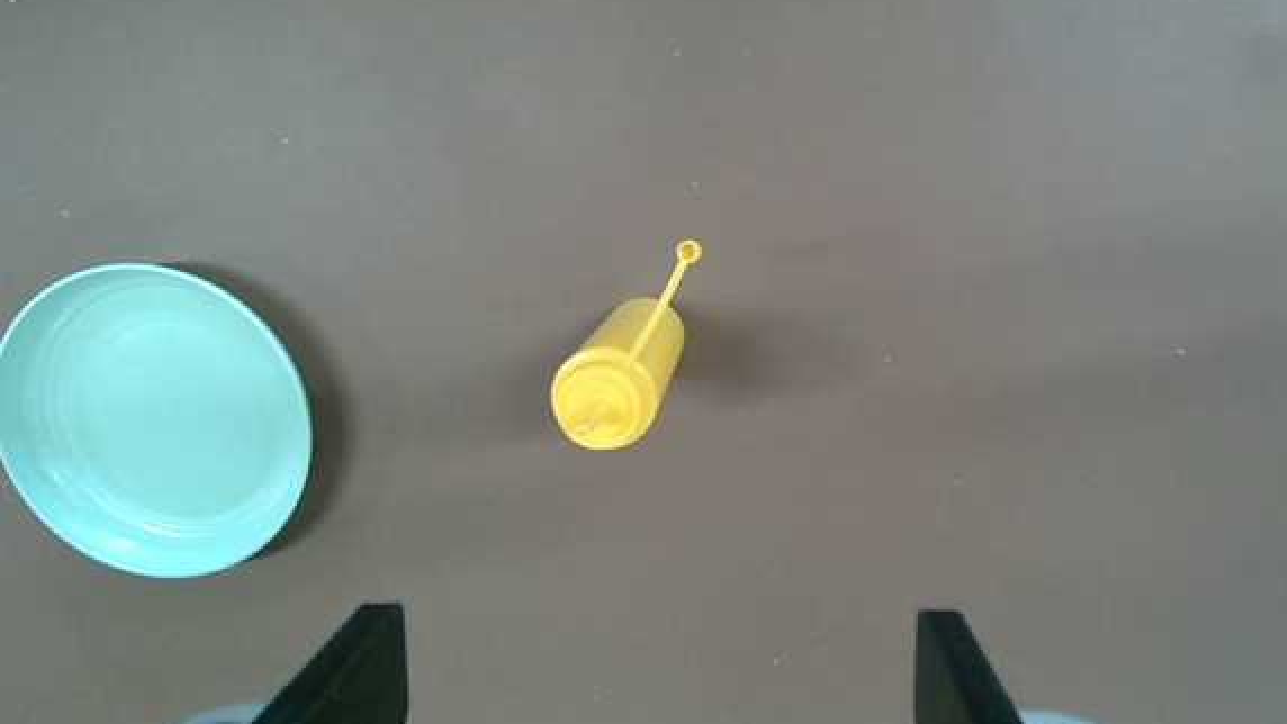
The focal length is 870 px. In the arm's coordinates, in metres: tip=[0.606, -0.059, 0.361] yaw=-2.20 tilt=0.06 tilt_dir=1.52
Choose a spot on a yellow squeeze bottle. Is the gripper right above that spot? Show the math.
Yellow squeeze bottle: pixel (608, 392)
Going straight down, the gripper lands at: (734, 320)
Gap right in the picture ≈ -0.050 m
Gap up in the picture ≈ -0.006 m
Picture right, in the arm's axes = (cos(yaw), sin(yaw)) = (cos(-2.20), sin(-2.20)) = (-0.589, -0.808)
Picture up, in the arm's axes = (-sin(yaw), cos(yaw)) = (0.808, -0.589)
Move = gap right × picture right + gap up × picture up = -0.050 × (-0.589, -0.808) + (-0.006) × (0.808, -0.589) = (0.025, 0.044) m
New position = tip + move = (0.606, -0.059) + (0.025, 0.044) = (0.631, -0.015) m
Distance to move = √(0.025² + 0.044²) = 0.051 m
Lined up (within 0.02 m)? 0.051 ≥ 0.02, so no
